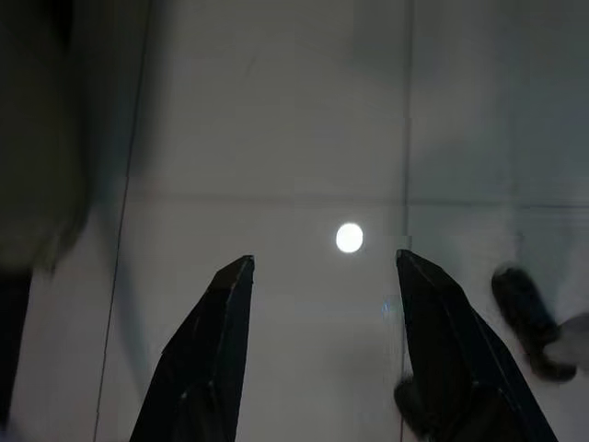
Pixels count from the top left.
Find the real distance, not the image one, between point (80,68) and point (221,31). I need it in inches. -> roughly 13.6 inches
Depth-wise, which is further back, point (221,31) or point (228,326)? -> point (221,31)
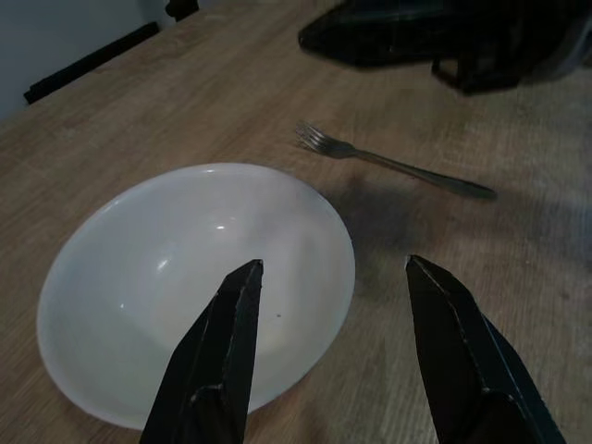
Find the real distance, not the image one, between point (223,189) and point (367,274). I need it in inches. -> roughly 4.2 inches
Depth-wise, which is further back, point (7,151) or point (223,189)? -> point (7,151)
